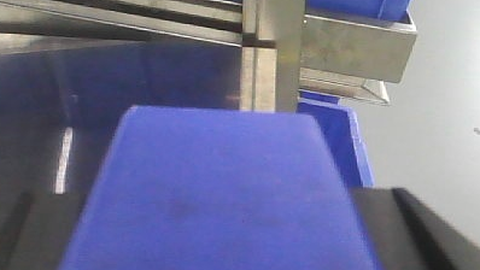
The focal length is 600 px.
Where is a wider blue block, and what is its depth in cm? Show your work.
Location: (220, 259)
Endpoints: (70, 242), (367, 242)
Size in the image = 367 - 70 = 297 px
Actual size ≈ 3.9 cm
Distance from the camera = focal length × actual size / size in the image = 600 × 3.9 / 297 = 7.9 cm
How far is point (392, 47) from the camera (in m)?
0.66
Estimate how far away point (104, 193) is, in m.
0.09
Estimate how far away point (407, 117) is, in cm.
175.2
